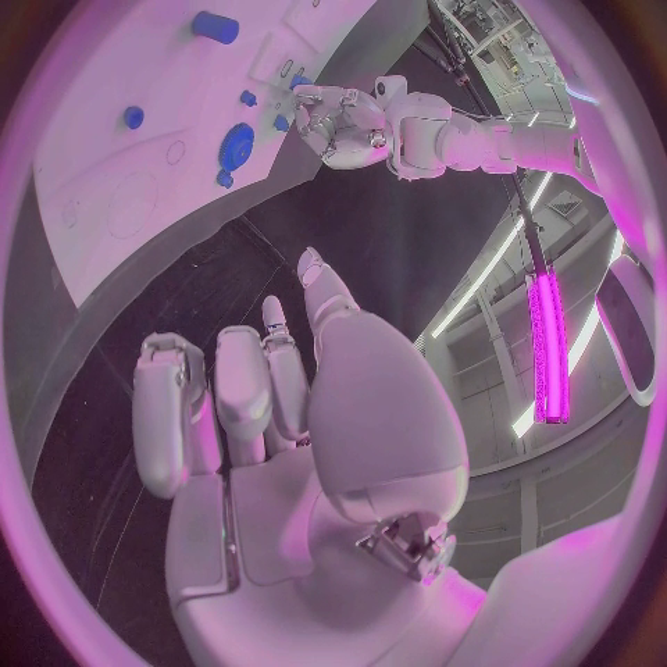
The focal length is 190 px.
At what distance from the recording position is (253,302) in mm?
816

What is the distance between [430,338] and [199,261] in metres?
2.494

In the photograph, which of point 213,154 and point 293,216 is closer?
point 213,154

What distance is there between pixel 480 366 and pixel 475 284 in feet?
3.329

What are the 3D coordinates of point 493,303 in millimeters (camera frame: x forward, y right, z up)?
(2272, 2657, 378)

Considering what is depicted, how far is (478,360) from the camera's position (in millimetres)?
2240

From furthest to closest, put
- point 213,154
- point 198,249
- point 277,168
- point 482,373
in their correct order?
point 482,373 > point 198,249 > point 277,168 > point 213,154

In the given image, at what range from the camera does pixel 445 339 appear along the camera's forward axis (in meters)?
2.479

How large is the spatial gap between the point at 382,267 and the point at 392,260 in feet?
0.234

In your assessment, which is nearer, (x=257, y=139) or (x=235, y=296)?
(x=257, y=139)

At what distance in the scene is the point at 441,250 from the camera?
1047 mm

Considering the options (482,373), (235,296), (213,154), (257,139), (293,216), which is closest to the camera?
(213,154)

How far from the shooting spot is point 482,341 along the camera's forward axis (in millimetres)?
2229

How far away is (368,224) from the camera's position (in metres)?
0.989

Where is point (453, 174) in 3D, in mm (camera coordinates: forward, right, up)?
(798, 741, 746)

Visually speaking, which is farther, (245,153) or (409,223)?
(409,223)

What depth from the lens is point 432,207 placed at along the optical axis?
0.922 m

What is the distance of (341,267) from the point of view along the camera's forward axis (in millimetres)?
1108

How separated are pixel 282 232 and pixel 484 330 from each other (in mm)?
2922

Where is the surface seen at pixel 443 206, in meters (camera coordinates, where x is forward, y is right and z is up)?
(0.911, 0.711, 0.618)

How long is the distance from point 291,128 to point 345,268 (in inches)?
33.41

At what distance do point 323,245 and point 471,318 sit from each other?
2574 millimetres

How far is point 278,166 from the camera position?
1.217 feet
